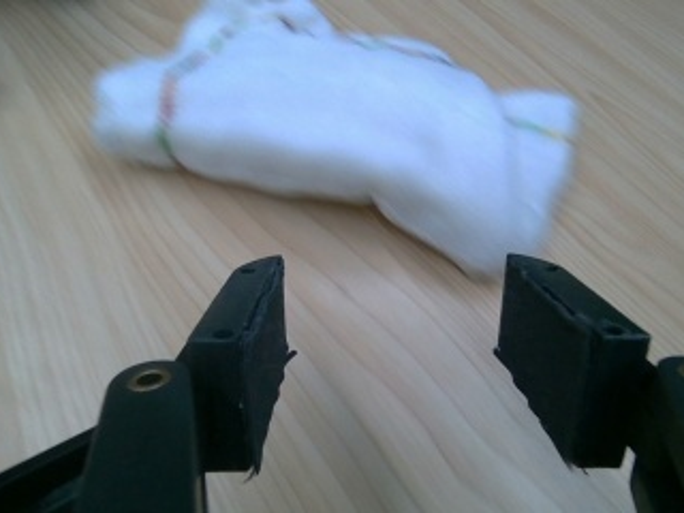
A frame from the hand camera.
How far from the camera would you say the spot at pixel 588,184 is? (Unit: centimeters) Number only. 21.0
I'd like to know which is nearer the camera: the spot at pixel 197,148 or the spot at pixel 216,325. spot at pixel 216,325
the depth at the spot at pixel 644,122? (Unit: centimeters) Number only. 23.8
